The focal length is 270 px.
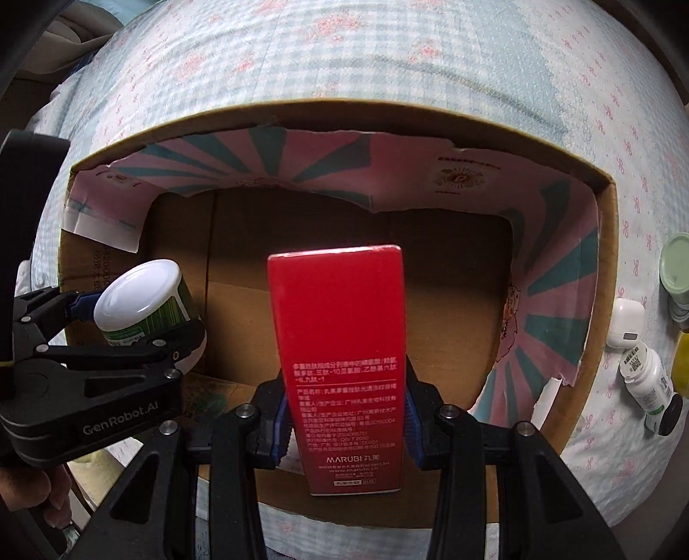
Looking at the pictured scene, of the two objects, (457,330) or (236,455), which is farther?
(457,330)

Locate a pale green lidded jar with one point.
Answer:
(678, 263)

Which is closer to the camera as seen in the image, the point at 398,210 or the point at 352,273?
the point at 352,273

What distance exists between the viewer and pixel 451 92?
140mm

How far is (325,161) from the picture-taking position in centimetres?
10.5

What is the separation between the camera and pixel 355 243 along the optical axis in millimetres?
165

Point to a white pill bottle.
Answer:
(648, 384)

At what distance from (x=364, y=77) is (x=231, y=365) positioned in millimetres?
249

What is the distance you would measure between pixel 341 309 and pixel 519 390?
107 millimetres

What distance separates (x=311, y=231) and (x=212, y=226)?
0.272 ft

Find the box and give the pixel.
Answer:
(603,267)

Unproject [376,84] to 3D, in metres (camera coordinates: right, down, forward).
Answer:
(0.023, -0.156, 0.149)

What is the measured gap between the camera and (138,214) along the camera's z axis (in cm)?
17.0

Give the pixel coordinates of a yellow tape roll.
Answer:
(683, 358)

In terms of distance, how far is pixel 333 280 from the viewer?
0.254ft

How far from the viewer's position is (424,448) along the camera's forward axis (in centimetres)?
6.5

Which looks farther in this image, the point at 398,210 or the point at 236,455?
the point at 398,210

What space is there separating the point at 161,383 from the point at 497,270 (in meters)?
0.192

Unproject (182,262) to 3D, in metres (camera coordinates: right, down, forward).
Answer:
(-0.136, -0.027, 0.190)

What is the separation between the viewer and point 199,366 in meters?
0.193

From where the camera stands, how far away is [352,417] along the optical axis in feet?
0.276

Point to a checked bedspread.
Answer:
(388, 65)

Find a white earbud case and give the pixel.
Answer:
(625,323)
